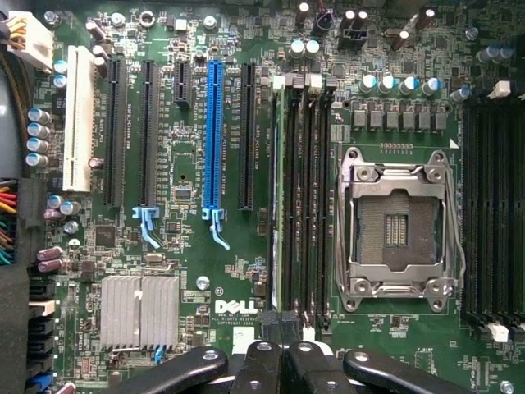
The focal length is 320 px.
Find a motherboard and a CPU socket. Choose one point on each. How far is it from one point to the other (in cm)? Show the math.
Motherboard: pixel (237, 271), depth: about 20.2 cm
CPU socket: pixel (397, 221), depth: about 20.4 cm
Difference in the image plane: about 10.6 cm
Depth difference = 20.4 - 20.2 = 0.2 cm
Distance = sqrt(difference in the image plane^2 + depth difference^2) = sqrt(10.6^2 + 0.2^2) = 10.6 cm
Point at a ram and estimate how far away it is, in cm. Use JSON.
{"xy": [276, 214], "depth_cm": 19.4}
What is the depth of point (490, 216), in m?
0.20
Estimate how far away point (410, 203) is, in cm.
20.3
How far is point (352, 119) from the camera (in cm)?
20.4
